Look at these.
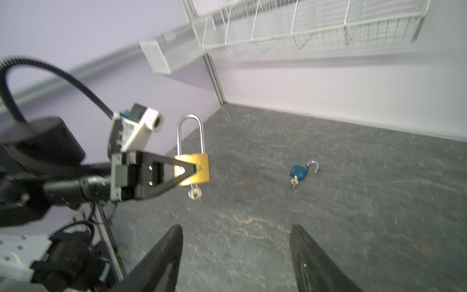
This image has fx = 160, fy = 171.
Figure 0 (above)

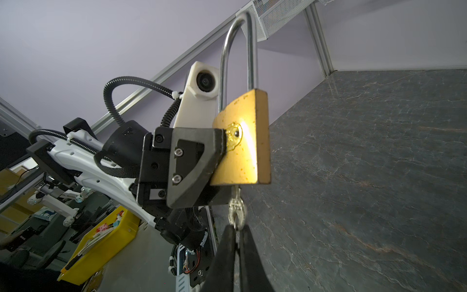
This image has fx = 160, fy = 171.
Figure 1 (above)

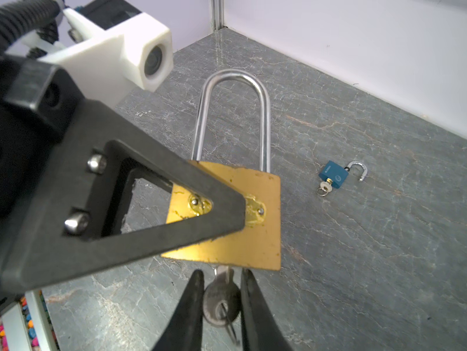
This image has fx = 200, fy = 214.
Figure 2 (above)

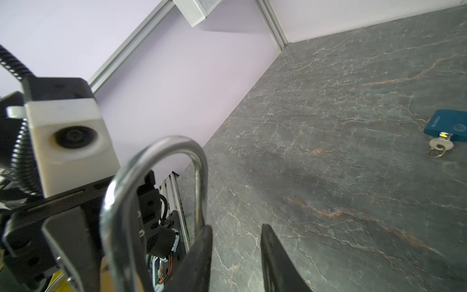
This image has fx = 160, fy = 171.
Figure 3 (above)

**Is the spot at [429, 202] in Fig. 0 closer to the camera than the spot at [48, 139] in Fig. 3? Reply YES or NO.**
NO

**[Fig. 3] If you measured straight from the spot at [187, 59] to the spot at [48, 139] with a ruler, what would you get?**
23.3 in

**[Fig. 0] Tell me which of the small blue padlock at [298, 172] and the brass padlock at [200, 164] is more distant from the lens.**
The small blue padlock

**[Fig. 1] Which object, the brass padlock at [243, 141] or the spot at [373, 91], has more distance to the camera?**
The spot at [373, 91]

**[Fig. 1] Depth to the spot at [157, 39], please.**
21.6 in

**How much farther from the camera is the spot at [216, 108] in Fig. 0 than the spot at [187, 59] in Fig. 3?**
14.8 in

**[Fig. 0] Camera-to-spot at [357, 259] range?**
11.8 in

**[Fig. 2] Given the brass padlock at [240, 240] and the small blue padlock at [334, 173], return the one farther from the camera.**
The small blue padlock

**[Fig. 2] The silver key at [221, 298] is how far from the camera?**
3.3 in

